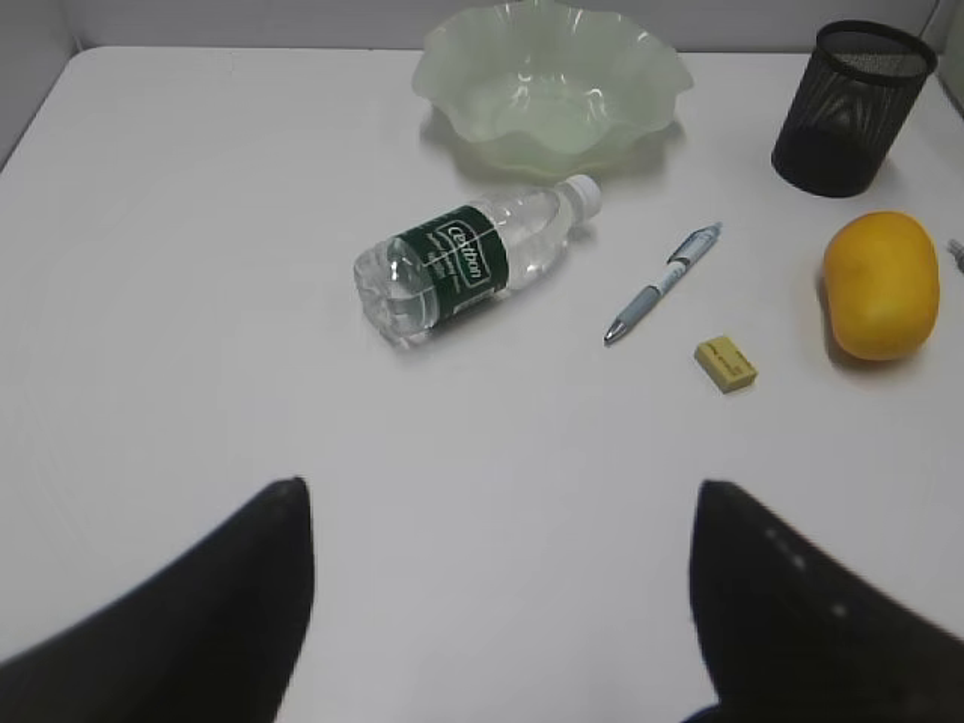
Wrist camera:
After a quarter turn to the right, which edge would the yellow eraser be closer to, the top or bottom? Bottom.
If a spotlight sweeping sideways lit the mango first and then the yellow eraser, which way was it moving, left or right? Left.
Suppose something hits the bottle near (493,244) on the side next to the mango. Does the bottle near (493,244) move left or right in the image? Left.
